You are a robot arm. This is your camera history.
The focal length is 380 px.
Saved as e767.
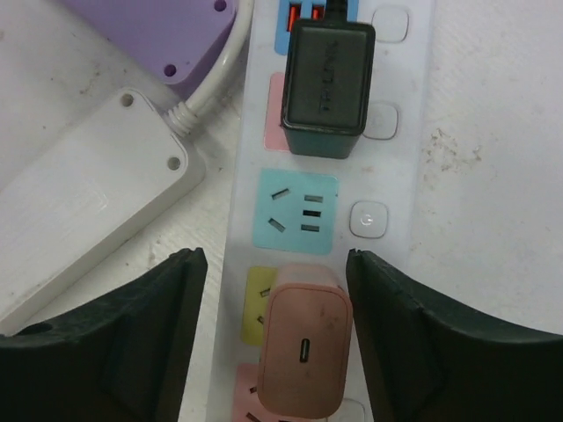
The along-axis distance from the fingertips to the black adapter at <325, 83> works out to 2.1 centimeters.
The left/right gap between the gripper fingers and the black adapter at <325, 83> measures 1.6 centimeters right.
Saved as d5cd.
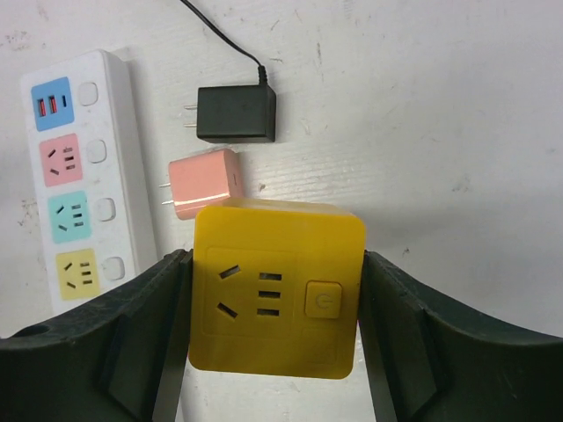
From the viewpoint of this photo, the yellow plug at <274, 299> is 13.0 centimeters away.
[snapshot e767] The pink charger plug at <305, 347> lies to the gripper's right.
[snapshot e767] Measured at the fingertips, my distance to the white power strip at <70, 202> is 9.8 centimeters.
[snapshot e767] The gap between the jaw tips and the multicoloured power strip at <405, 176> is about 6.4 centimeters.
